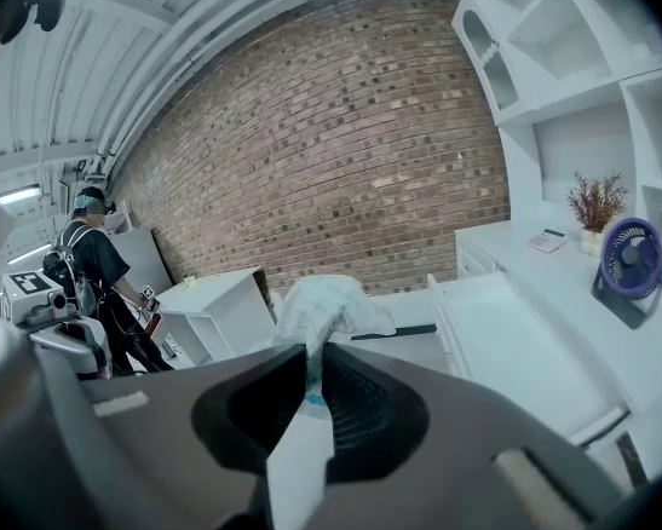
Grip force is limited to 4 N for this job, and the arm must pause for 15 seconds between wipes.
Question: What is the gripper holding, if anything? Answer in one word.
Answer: Cloth

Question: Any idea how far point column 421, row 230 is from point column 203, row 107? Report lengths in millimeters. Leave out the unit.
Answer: 1886

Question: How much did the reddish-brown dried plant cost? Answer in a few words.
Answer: Can't tell from the photo

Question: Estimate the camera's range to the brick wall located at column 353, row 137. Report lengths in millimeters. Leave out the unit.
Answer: 932

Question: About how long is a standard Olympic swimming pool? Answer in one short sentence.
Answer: An Olympic swimming pool is 50 metres long.

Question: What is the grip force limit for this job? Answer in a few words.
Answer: 4 N

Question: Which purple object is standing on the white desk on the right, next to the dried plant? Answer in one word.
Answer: Fan

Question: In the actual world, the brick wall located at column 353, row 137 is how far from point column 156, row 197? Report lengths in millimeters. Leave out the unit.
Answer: 2070

